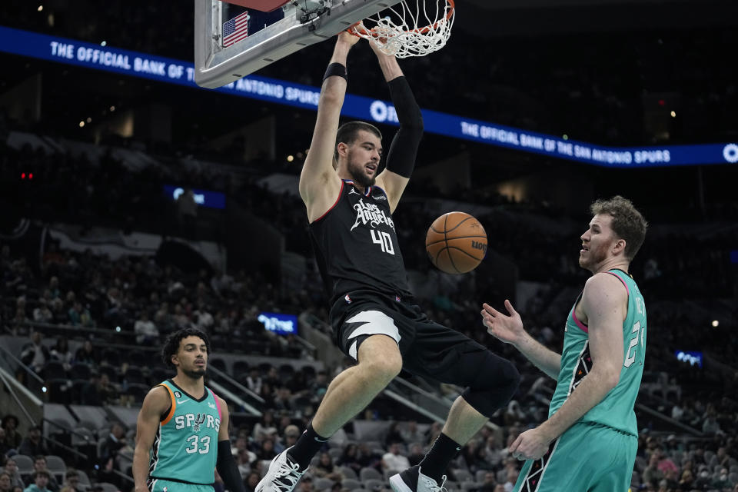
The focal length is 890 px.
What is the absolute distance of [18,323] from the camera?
16094mm

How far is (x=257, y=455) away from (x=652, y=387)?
14.8 m

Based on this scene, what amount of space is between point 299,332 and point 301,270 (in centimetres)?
473

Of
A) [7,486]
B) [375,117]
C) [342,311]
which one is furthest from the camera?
[375,117]

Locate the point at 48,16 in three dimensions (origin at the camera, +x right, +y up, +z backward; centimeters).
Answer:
(-1069, 764, -2975)

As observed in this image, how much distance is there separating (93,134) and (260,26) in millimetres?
26654

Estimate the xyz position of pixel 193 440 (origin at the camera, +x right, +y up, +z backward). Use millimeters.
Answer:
(-1387, -1533, -7055)

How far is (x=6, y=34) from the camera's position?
2466cm

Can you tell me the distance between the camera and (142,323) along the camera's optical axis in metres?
17.6

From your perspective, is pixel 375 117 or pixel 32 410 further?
pixel 375 117

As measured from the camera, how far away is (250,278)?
26.0 metres

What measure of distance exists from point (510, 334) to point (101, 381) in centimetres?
1105

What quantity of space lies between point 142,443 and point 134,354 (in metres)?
10.1

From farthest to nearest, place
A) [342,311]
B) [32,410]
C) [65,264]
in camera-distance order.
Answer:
[65,264] → [32,410] → [342,311]

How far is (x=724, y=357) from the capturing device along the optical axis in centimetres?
2933

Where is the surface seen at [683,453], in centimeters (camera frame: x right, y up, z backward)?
(669, -440, -1898)

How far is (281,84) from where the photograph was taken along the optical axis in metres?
28.7

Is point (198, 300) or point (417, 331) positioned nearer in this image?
point (417, 331)

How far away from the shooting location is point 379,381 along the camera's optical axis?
493cm

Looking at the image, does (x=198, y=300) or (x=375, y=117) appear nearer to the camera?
(x=198, y=300)

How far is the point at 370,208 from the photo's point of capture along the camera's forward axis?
5.64 metres

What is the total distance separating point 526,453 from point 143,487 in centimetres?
347

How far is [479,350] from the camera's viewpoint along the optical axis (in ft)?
17.7
